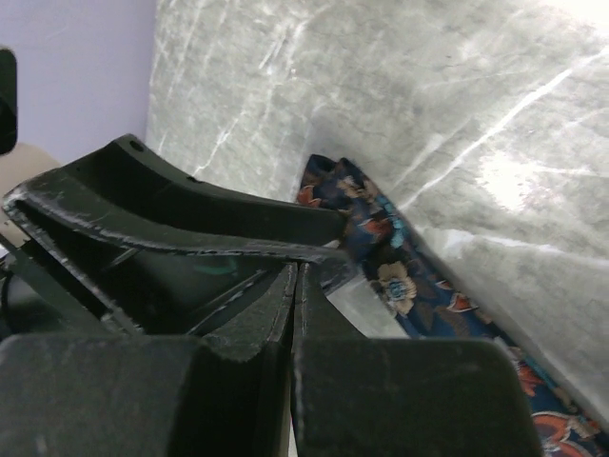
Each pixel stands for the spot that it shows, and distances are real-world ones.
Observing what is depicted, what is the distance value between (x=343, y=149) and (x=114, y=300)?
0.443 ft

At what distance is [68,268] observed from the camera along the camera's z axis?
0.127 metres

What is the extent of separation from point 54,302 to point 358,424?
5.90 inches

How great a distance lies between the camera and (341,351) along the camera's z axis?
0.108 feet

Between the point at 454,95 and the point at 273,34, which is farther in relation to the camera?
the point at 273,34

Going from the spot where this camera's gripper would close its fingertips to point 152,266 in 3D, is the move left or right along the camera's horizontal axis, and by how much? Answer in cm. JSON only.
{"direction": "left", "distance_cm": 5.7}

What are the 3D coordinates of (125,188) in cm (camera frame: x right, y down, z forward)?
(-9.1, -1.9, 18.1)

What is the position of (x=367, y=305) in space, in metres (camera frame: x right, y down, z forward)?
(0.032, 0.045, 0.214)

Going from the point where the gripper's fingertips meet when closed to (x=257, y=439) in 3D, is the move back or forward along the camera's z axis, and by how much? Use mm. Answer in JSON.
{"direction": "back", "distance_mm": 85}

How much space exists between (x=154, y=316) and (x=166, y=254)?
2.5 centimetres

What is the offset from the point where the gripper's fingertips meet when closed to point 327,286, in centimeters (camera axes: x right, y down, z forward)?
(1.2, 0.6, 0.7)

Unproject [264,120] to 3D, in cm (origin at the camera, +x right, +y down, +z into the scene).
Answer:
(-3.4, -7.5, 26.5)

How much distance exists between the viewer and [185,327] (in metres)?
0.151

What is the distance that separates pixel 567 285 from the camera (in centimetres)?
13.2

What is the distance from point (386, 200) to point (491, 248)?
0.056 m

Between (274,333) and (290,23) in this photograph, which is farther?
(290,23)

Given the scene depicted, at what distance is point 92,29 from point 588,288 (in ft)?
1.581

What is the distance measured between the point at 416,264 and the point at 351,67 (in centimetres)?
10.6

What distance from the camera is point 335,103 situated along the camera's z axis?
20.7cm

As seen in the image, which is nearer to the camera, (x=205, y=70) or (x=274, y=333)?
(x=274, y=333)

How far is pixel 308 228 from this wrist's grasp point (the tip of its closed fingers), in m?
0.047

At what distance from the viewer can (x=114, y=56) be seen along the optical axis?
1.389ft

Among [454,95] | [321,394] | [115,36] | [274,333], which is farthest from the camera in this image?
[115,36]

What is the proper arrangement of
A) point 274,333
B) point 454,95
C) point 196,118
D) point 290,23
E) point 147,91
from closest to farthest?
point 274,333 → point 454,95 → point 290,23 → point 196,118 → point 147,91

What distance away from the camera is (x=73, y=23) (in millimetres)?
382

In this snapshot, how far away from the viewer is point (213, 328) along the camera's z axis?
148 mm

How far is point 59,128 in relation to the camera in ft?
1.482
